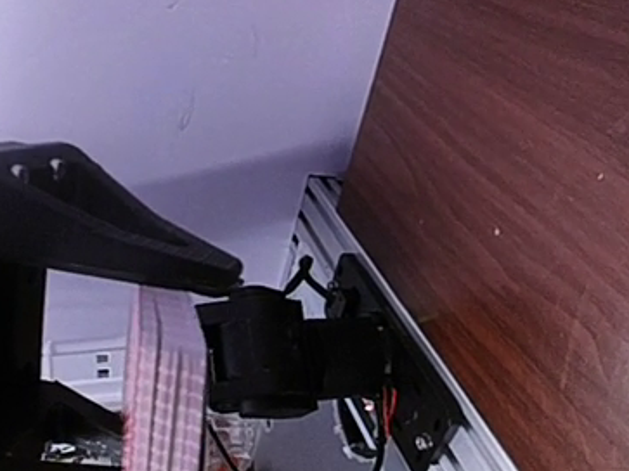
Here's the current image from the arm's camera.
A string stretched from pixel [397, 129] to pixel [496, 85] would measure 119 millimetres.
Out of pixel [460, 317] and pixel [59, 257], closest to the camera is pixel [59, 257].
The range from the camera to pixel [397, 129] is 457 millimetres.
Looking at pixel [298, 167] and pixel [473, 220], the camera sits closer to pixel [473, 220].
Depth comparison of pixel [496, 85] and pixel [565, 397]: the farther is pixel [496, 85].
